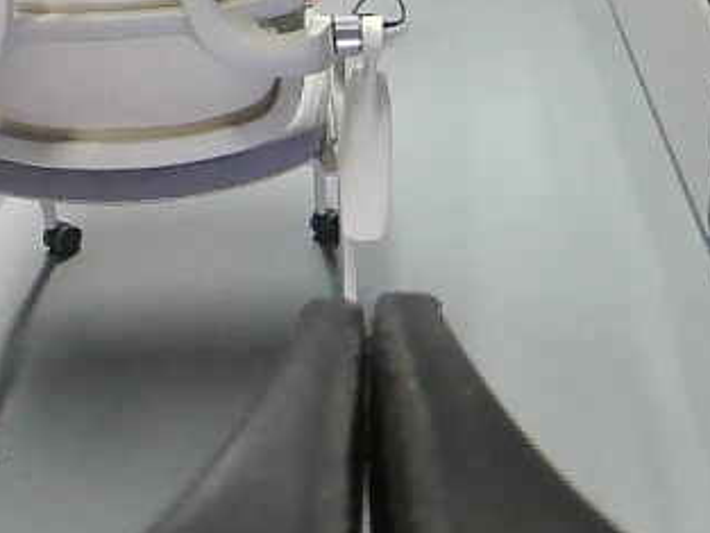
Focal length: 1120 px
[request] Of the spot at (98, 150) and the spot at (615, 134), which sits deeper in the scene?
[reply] The spot at (615, 134)
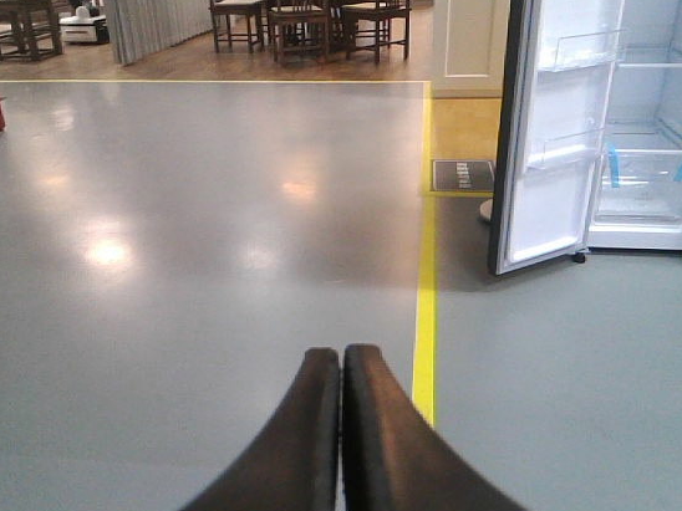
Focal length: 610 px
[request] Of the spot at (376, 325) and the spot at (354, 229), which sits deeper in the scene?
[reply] The spot at (354, 229)
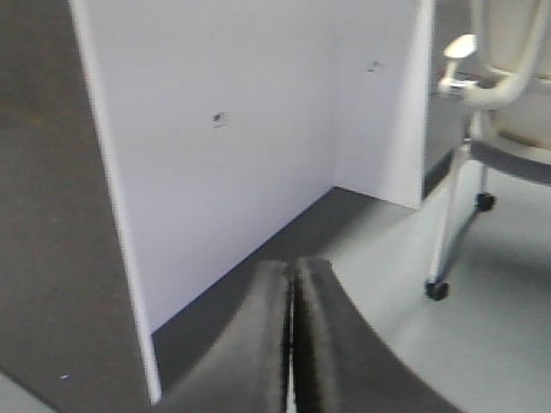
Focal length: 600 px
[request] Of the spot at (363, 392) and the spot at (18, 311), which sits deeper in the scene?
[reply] The spot at (18, 311)
